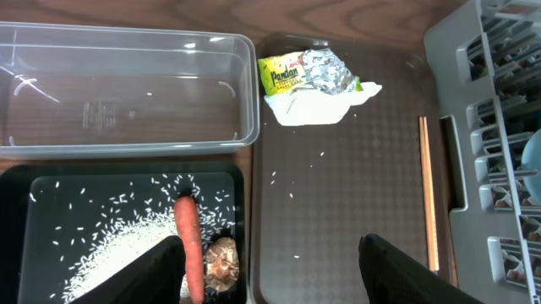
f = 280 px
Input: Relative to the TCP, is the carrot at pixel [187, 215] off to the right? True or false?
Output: false
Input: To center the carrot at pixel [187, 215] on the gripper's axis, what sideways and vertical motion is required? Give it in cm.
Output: left by 10.3 cm, down by 14.4 cm
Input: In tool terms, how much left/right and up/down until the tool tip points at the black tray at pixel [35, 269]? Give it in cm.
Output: left by 27.6 cm, down by 19.0 cm
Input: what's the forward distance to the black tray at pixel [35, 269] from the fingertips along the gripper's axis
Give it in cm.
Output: 15.2 cm
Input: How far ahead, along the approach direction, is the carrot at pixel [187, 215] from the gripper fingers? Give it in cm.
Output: 19.4 cm
